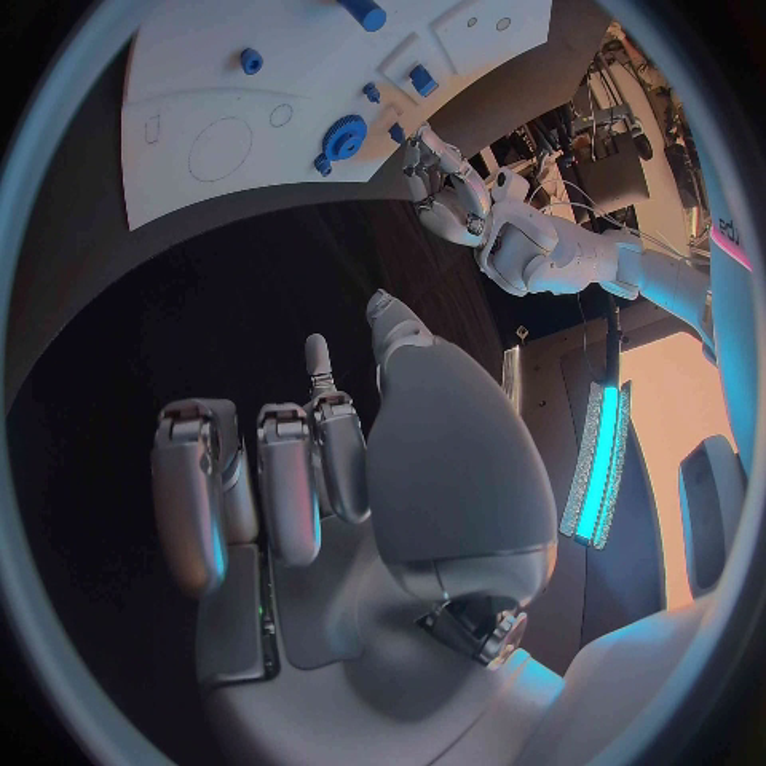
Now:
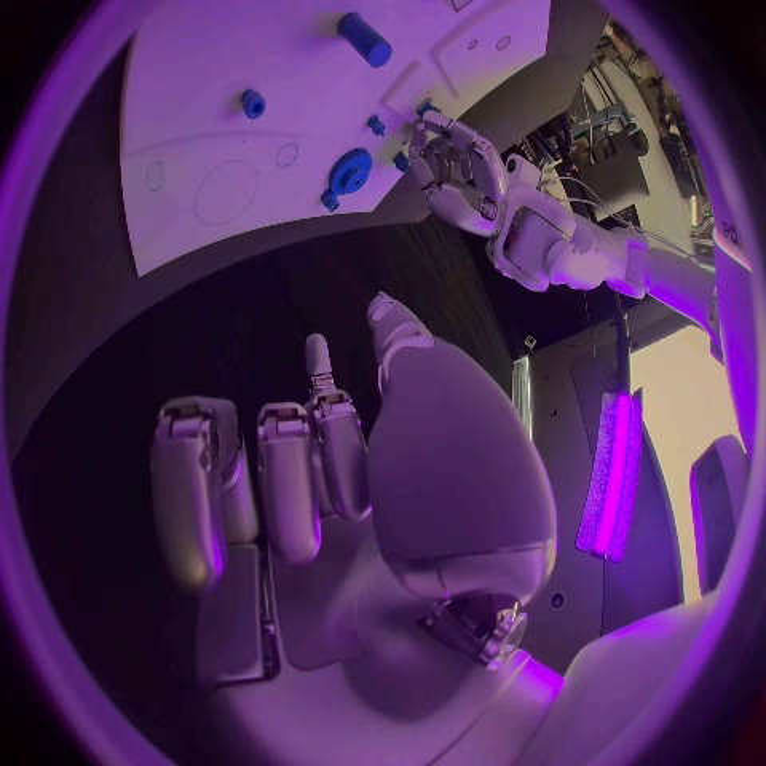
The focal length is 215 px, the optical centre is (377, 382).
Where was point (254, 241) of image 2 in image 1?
[246, 202]
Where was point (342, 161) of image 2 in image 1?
[336, 126]
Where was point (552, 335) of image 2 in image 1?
[544, 328]
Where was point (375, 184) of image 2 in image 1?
[369, 153]
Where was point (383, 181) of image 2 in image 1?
[378, 151]
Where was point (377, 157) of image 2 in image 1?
[372, 125]
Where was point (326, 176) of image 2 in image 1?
[320, 140]
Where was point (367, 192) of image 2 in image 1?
[361, 161]
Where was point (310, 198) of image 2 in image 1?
[303, 162]
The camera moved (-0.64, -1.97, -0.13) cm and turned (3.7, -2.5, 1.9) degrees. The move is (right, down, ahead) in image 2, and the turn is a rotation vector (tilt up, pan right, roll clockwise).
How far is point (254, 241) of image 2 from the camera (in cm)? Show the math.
Same point in image 1: (246, 202)
Lens distortion: too large to triangulate
Depth by eye ≈ 22.8 cm
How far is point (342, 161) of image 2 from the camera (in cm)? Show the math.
Same point in image 1: (336, 126)
Lens distortion: too large to triangulate
Depth by eye ≈ 19.9 cm
